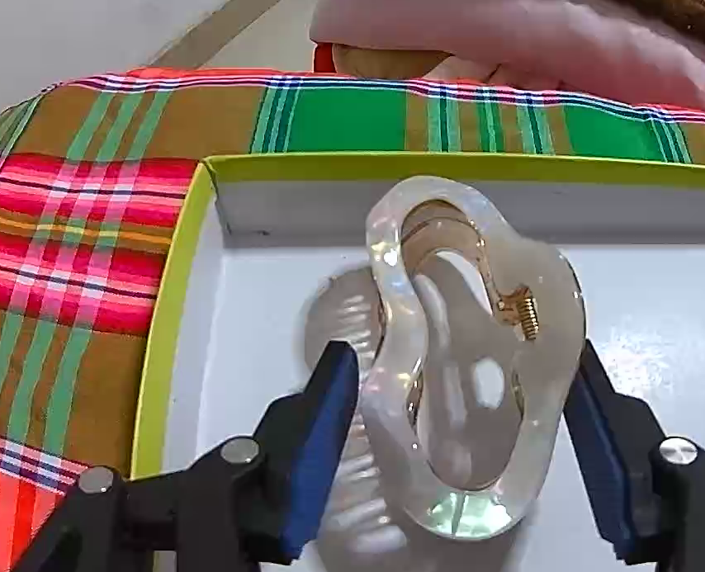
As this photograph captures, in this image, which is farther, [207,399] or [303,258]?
[303,258]

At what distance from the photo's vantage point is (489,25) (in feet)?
0.92

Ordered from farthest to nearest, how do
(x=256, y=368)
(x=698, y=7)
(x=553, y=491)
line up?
1. (x=698, y=7)
2. (x=256, y=368)
3. (x=553, y=491)

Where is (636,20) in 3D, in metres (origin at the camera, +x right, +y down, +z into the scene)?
(0.174, -0.166, 0.250)

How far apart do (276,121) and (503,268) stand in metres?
0.11

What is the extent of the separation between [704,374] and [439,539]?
3.82 inches

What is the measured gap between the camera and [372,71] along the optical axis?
1.183 ft

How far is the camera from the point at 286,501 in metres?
0.07

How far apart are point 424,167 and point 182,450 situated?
10.2 cm

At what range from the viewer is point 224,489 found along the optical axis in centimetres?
7.4

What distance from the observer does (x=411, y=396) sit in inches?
3.80

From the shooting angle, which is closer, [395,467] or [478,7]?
[395,467]

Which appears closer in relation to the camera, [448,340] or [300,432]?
[300,432]

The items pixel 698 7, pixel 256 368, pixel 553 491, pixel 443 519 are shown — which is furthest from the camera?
pixel 698 7

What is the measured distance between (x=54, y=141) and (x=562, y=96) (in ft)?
0.72

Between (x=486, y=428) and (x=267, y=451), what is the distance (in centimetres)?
7.1

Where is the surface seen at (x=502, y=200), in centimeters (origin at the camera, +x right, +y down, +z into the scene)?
(4.5, -2.6, 14.8)

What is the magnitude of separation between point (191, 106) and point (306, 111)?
0.05 m

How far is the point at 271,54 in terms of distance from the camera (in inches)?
39.63

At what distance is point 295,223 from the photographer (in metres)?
0.16

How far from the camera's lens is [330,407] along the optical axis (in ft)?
0.31

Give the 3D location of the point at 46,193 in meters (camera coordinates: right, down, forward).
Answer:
(-0.123, -0.031, 0.173)

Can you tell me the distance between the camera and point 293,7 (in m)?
1.10
